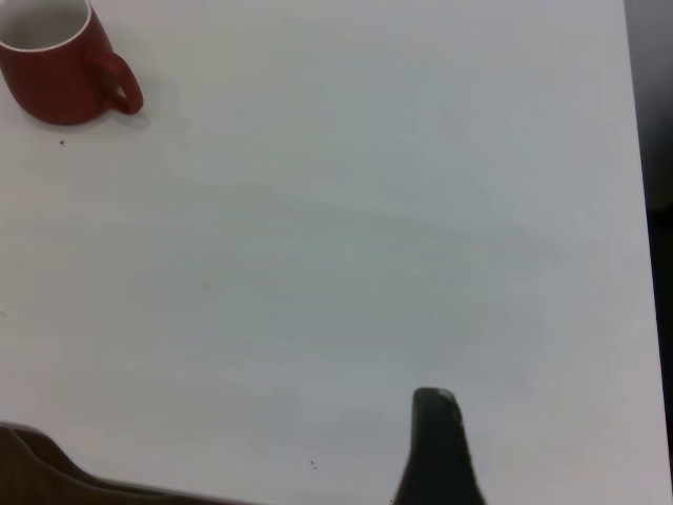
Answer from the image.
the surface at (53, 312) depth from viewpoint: 19.6 inches.
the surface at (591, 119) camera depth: 24.3 inches.
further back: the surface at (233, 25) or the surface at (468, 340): The surface at (233, 25).
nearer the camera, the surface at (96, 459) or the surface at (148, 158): The surface at (96, 459).
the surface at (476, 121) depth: 24.0 inches.
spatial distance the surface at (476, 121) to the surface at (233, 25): 10.4 inches.
